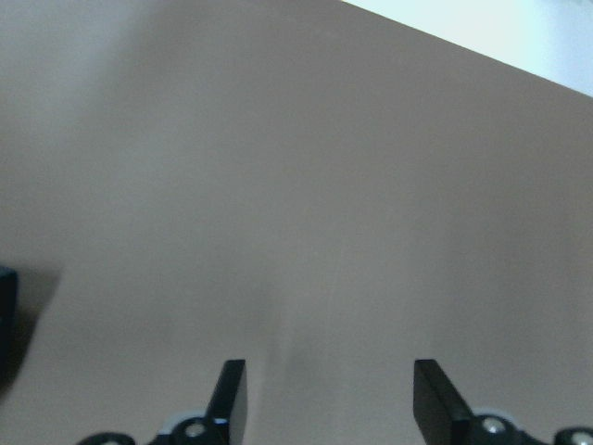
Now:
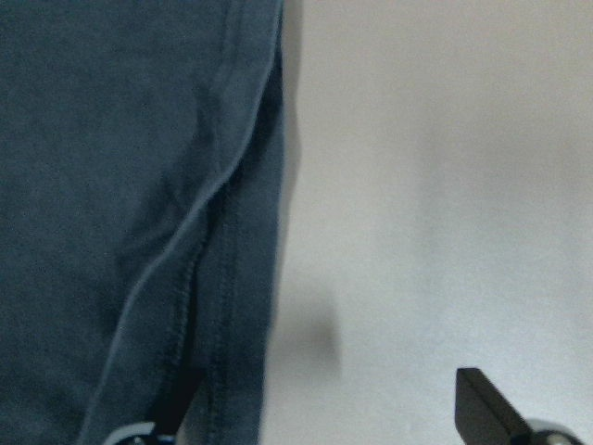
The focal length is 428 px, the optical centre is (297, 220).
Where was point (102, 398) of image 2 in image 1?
out of view
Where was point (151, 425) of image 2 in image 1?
on the gripper
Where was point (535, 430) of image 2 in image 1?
on the gripper
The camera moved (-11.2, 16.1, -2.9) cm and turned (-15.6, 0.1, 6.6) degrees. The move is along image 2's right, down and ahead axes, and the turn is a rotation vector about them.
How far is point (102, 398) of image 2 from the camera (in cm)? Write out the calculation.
In image 1: out of view, so can't triangulate
Depth ≈ 14.8 cm
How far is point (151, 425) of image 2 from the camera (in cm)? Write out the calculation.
In image 1: it moves with the camera, so can't triangulate
Depth ≈ 11.2 cm
